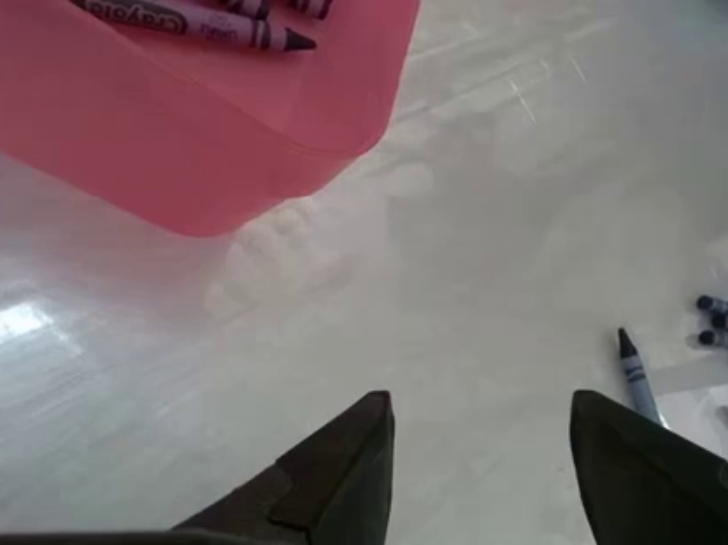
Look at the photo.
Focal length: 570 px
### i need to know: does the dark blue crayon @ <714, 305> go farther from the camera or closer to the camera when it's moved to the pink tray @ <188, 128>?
Closer.

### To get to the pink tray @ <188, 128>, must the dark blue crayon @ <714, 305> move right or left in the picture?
Left.

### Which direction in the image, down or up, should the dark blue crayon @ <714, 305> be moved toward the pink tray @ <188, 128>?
Up.

